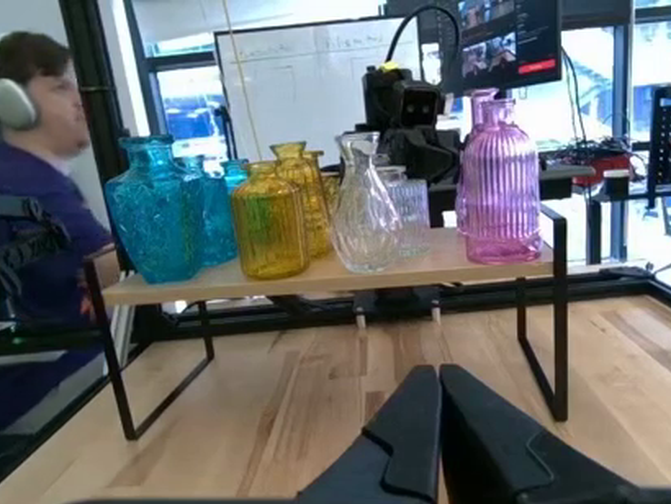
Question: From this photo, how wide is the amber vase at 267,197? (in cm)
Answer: The amber vase at 267,197: about 6.0 cm.

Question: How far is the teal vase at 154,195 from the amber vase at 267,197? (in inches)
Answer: That's roughly 3.8 in.

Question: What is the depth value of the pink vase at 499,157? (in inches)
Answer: The camera is 16.7 in from the pink vase at 499,157.

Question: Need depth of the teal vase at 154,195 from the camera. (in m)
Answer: It's about 0.450 m away.

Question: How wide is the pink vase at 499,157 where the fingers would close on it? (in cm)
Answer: Just about 6.1 cm.

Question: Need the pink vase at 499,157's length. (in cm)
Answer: Maybe 13.1 cm.

